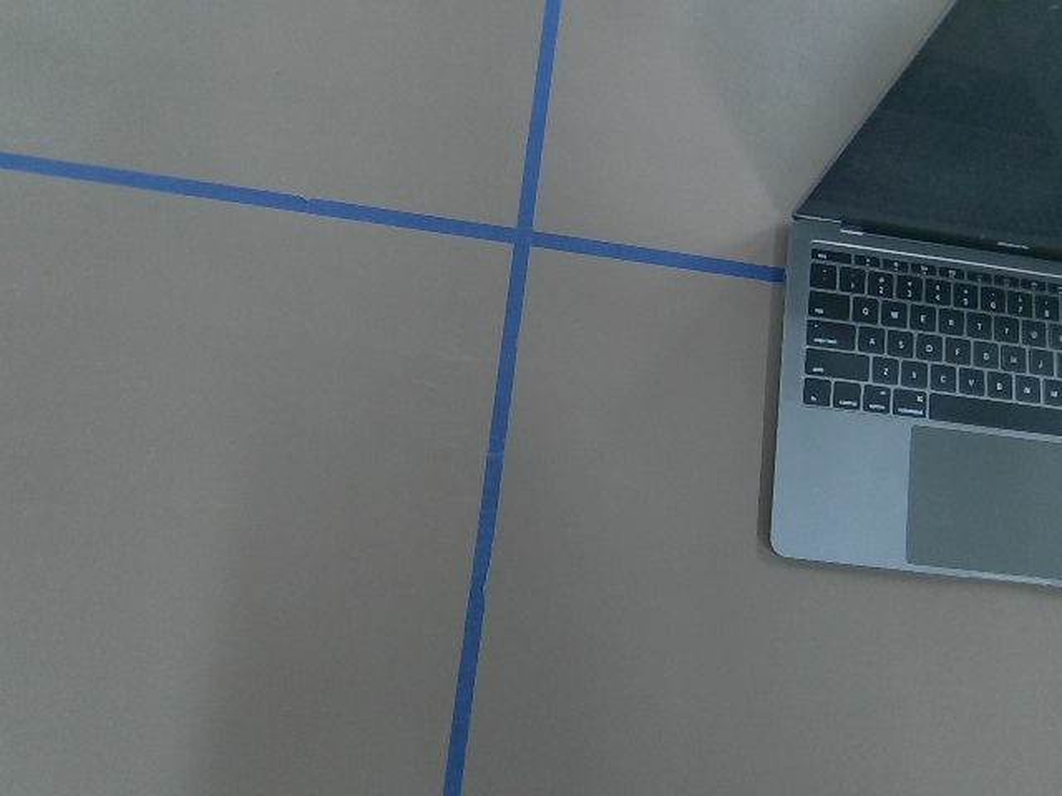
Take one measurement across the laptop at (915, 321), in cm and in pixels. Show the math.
Real size ~ 29.3 cm
Endpoints: (915, 55), (915, 571)
Apparent size = 571 - 55 = 516 px
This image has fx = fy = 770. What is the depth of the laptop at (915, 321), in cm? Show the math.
Distance from the camera = focal length * real size / apparent size = 770 * 29.3 / 516 = 43.7 cm
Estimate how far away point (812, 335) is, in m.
0.483
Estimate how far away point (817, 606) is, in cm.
46.8
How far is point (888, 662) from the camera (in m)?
0.467
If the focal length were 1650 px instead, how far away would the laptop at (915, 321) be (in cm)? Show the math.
Distance from the camera = focal length * real size / apparent size = 1650 * 29.3 / 516 = 93.7 cm
